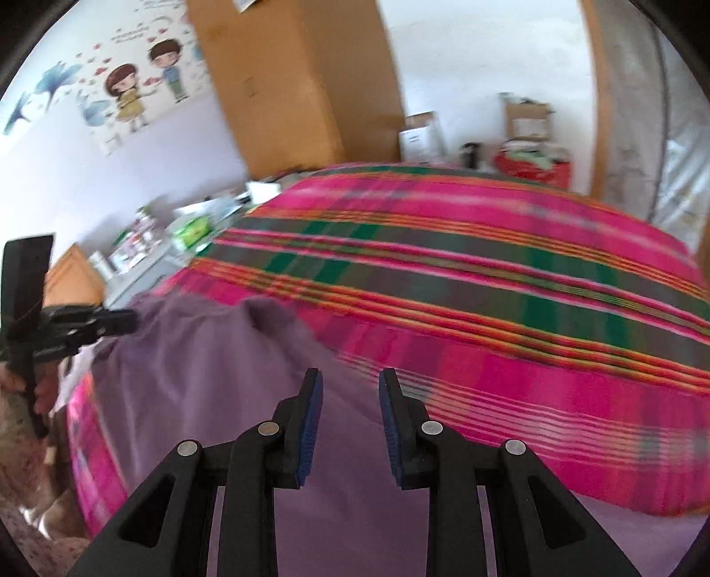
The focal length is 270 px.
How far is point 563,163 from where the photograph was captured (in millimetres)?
684

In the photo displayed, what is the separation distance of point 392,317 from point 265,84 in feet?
4.05

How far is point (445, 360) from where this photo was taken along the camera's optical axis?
0.19 meters

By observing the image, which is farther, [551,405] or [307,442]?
[551,405]

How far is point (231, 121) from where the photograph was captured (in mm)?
1190

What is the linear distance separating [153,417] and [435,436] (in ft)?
0.83

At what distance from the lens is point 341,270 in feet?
0.95

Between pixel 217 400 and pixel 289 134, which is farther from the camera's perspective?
pixel 289 134

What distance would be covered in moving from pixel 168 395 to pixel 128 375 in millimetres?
89

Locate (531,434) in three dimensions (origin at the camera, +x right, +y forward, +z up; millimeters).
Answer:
(113, 134, -82)

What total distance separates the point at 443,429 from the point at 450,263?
213mm

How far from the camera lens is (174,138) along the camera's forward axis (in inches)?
41.64

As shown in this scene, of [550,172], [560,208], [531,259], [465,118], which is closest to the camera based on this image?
[531,259]

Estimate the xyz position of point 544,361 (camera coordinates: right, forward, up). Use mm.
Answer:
(141, 164, -42)

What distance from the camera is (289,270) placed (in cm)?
31.2

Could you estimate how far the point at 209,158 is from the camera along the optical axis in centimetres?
127.6

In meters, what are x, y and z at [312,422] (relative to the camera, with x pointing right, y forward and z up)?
(-0.014, 0.086, -0.039)

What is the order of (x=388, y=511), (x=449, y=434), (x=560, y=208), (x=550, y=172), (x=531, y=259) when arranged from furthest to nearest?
1. (x=550, y=172)
2. (x=560, y=208)
3. (x=531, y=259)
4. (x=388, y=511)
5. (x=449, y=434)

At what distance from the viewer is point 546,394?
0.15m

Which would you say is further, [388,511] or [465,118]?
[465,118]

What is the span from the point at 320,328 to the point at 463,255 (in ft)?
0.52

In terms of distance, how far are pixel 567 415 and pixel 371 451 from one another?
0.13m

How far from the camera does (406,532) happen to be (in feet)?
0.31
